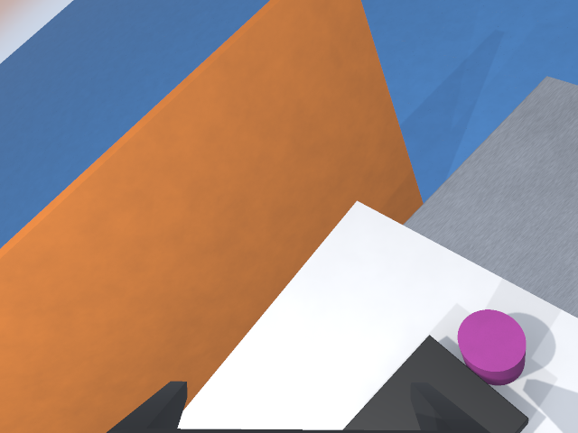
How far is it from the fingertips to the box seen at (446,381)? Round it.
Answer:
26 cm
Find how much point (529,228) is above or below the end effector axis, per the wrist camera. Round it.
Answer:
2 cm up
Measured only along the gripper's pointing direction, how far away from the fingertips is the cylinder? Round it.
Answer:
19 cm
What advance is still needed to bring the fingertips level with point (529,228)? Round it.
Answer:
29 cm
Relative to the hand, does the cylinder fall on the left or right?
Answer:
Right
